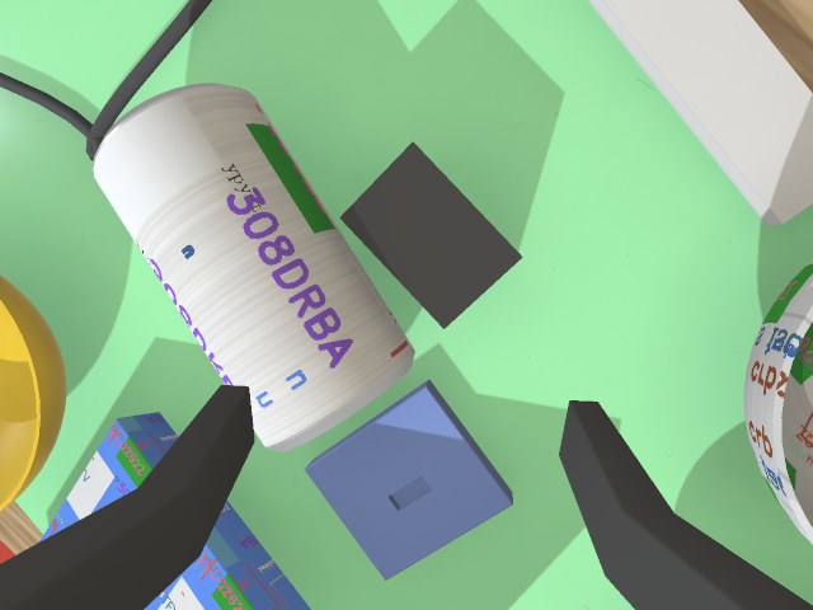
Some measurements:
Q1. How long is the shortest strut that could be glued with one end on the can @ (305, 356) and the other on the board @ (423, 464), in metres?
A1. 0.013 m

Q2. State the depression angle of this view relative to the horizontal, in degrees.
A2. 78 degrees

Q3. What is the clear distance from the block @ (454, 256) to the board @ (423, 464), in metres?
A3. 0.031 m

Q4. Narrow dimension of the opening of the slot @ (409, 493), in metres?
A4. 0.008 m

